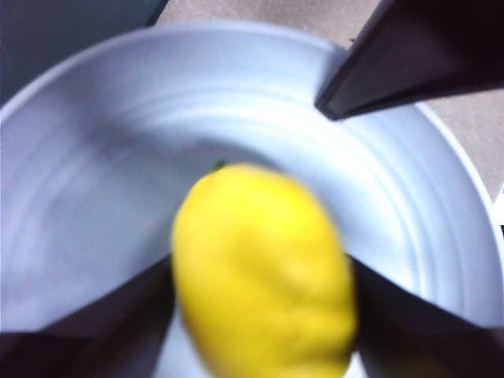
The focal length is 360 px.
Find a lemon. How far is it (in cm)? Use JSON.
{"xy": [264, 283], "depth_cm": 9.7}
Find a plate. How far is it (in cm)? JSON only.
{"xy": [111, 135], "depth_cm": 14.1}
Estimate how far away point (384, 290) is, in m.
0.10
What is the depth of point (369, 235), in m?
0.16
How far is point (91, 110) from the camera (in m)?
0.13
